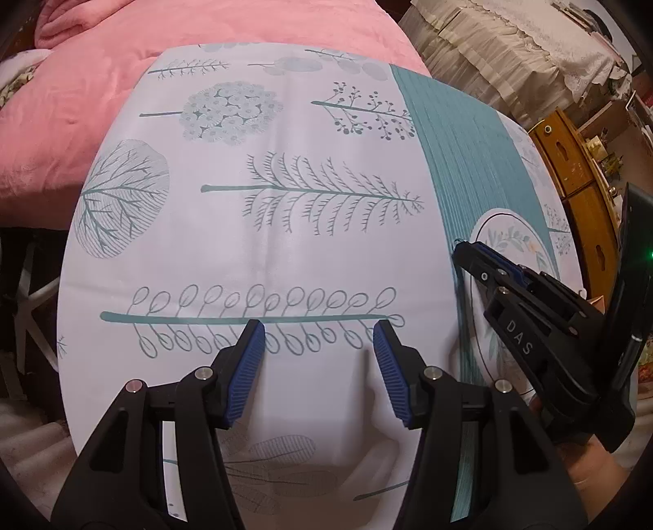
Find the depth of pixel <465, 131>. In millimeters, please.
Relative to the camera, pixel <465, 131> sits at a depth of 251 mm.
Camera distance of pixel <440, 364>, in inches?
Pixel <440, 364> lies at roughly 5.9 in from the camera.
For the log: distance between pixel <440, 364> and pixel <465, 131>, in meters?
The distance of pixel <440, 364> from pixel <465, 131> is about 0.275 m.
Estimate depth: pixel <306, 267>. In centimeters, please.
The z-distance from the camera to pixel <306, 267> is 15.0 cm.
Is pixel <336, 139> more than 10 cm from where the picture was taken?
Yes
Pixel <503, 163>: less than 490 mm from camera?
Yes
